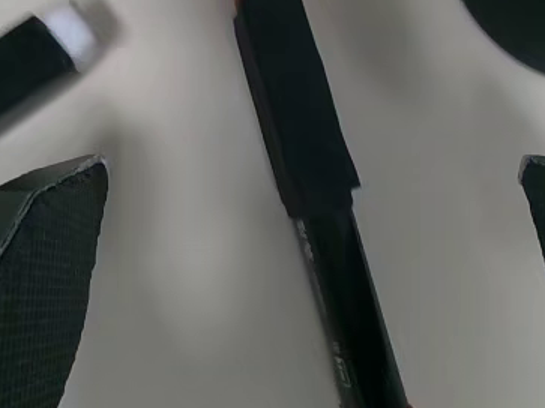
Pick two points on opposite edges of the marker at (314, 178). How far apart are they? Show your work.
Actual span ≈ 1.5 cm
Endpoints: (278, 189), (352, 167)
Span in pixels = √((352 - 278)² + (189 - 167)²) = 77 px
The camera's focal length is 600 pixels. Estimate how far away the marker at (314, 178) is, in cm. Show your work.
Distance from the camera = focal length × actual span / span in pixels = 600 × 1.5 / 77 = 11.7 cm
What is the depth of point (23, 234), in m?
0.07
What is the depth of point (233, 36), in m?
0.12
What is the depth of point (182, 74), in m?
0.12
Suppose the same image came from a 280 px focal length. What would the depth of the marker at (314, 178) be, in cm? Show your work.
Distance from the camera = focal length × actual span / span in pixels = 280 × 1.5 / 77 = 5.5 cm
